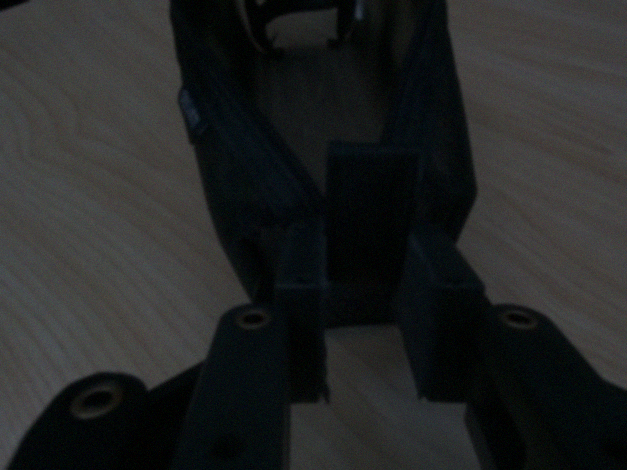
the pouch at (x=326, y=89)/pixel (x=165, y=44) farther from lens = pixel (x=165, y=44)
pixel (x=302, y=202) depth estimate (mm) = 96
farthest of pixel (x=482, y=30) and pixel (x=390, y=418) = pixel (x=482, y=30)
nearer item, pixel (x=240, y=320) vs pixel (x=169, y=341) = pixel (x=240, y=320)
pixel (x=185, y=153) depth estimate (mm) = 215
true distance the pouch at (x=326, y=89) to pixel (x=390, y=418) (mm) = 178
